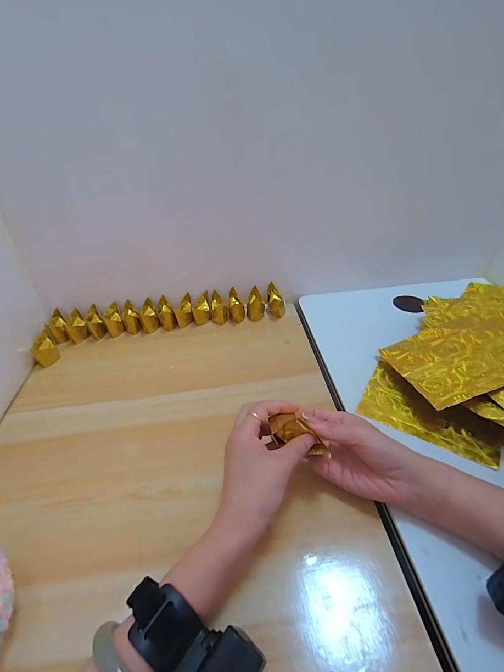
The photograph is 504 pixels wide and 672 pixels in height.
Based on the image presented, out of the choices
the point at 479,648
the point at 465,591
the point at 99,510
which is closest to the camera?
the point at 479,648

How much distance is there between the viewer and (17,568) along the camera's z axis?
290mm

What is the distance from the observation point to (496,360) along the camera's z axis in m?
0.381

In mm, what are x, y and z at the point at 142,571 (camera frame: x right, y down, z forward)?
(-98, 212, 285)

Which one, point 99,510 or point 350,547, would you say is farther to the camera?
point 99,510

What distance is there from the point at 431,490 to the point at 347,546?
0.094 meters

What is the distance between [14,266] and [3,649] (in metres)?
0.513

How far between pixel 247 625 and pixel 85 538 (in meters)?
0.172

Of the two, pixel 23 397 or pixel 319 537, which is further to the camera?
pixel 23 397

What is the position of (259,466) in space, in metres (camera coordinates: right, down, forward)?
(0.007, 0.111, 0.268)

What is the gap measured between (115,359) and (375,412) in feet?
1.381

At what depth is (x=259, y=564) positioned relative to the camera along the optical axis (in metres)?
0.286

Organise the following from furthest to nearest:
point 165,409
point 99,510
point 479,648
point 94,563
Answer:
1. point 165,409
2. point 99,510
3. point 94,563
4. point 479,648

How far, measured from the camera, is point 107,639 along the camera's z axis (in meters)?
0.209

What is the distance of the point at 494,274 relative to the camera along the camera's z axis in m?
0.603

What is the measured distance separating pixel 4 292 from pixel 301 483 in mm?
555

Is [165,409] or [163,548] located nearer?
[163,548]

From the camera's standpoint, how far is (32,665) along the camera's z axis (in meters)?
0.243

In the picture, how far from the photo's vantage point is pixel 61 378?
0.510 metres

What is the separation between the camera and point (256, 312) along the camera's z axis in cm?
58.4

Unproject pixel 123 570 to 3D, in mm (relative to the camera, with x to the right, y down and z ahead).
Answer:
(-116, 211, 286)

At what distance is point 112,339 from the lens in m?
0.576

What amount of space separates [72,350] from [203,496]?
381 millimetres
